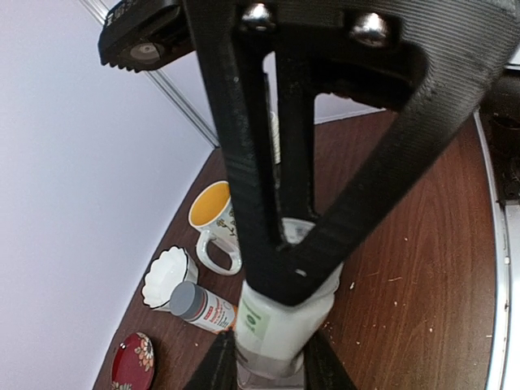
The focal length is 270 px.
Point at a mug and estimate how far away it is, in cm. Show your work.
Pixel: (210, 205)
Edge pixels: (206, 188), (221, 274)
Span in pixels = √((221 - 206)² + (274 - 188)²) = 87 px
Actual span ≈ 14.1 cm
Depth = focal length · actual span / span in pixels = 270 · 14.1 / 87 = 43.8 cm
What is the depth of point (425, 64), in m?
0.032
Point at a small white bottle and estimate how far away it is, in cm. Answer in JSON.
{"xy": [193, 304], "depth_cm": 32.0}
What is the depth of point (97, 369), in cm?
51.0
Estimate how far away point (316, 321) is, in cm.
7.1
